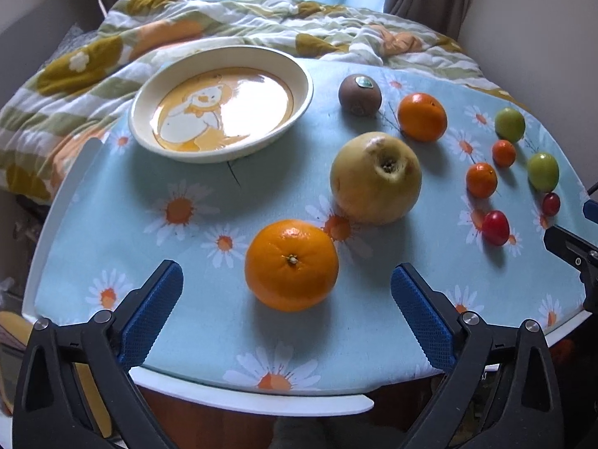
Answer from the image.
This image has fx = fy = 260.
Q: Looking through the back of a transparency of this image, is the pale apple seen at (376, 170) on the left or right of the tomato seen at (495, 230)?
A: right
Q: If every pixel's y is replaced by the image height minus y, which side of the orange seen at (290, 264) does the tomato seen at (495, 230) land on, left or right?
A: right
Q: If a scanner read this picture from top to bottom, which of the orange seen at (290, 264) or the pale apple would get scanned last?
A: the orange
